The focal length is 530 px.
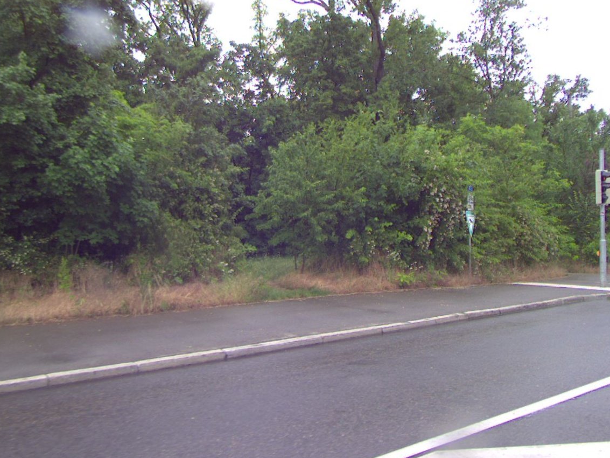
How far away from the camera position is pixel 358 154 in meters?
14.6

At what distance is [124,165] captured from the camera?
11.1 m

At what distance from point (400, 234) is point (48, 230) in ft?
30.6

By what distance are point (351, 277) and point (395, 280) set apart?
144 centimetres

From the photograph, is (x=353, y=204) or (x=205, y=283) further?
(x=353, y=204)

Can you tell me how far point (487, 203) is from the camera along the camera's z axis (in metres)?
18.1

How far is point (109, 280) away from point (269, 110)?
17.1 meters

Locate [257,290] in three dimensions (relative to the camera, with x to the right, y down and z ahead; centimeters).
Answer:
(-111, 135, 1213)

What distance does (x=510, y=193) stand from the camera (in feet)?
61.9

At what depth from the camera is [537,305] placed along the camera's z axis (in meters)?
11.4

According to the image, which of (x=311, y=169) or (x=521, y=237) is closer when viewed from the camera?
(x=311, y=169)

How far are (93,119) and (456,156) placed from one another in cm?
982

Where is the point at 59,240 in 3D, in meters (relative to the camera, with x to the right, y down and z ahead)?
(-5.69, 0.26, 11.82)

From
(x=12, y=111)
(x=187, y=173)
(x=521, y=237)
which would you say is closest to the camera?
(x=12, y=111)

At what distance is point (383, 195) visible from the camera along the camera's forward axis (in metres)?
15.5

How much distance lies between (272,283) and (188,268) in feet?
7.07

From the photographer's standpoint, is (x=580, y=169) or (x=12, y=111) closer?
(x=12, y=111)

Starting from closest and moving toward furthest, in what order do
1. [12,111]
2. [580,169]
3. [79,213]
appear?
[12,111] → [79,213] → [580,169]

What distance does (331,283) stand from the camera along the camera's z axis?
13.7m

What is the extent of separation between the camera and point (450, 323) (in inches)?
361

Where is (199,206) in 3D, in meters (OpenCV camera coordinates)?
(-2.64, -0.54, 13.01)

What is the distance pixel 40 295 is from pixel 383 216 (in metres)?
9.12

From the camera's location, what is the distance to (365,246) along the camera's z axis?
48.9 feet
